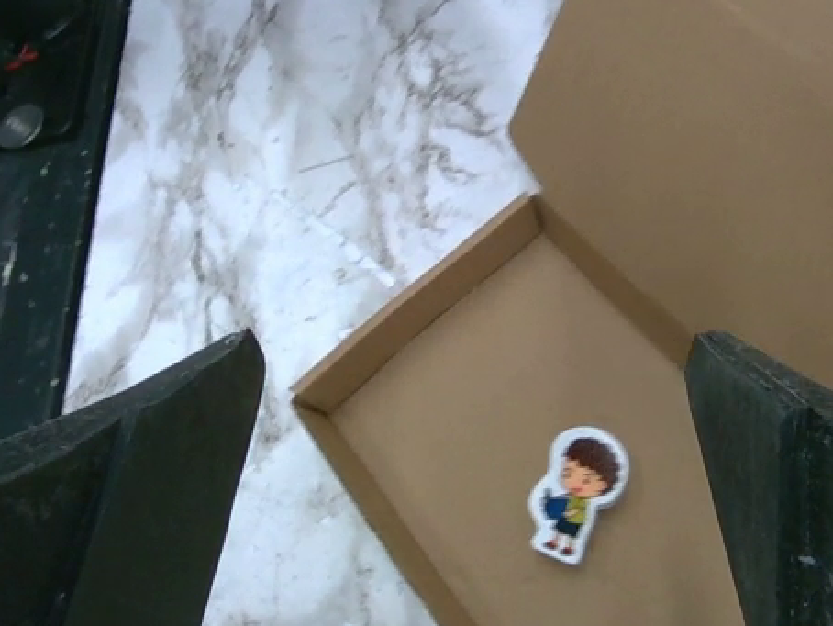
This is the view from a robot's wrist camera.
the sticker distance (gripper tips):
6 in
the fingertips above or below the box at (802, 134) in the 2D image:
below
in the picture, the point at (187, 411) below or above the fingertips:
below
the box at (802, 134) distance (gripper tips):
5 in
